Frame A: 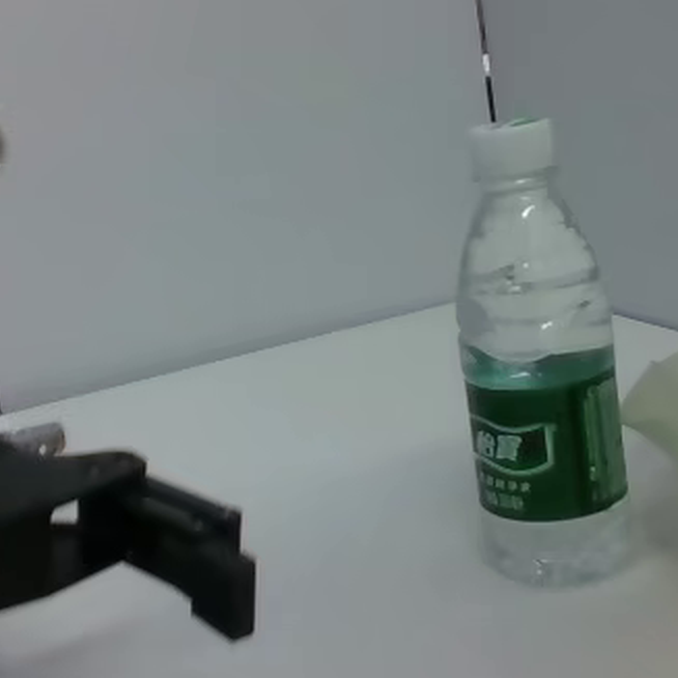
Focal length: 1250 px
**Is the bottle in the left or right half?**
right

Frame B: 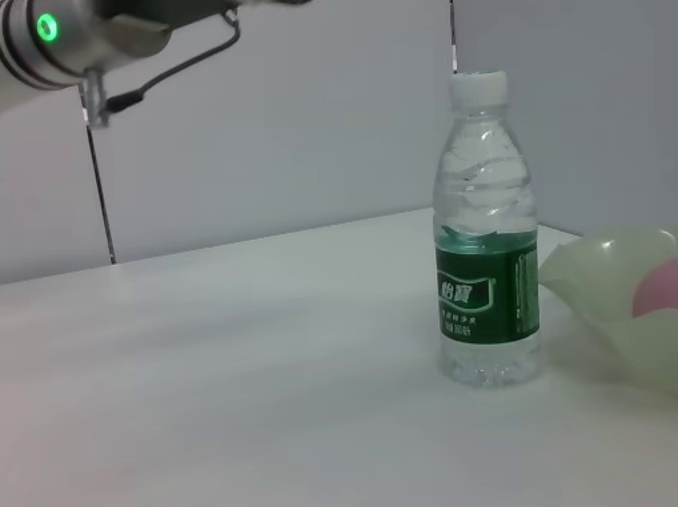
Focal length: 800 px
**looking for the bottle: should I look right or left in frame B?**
right

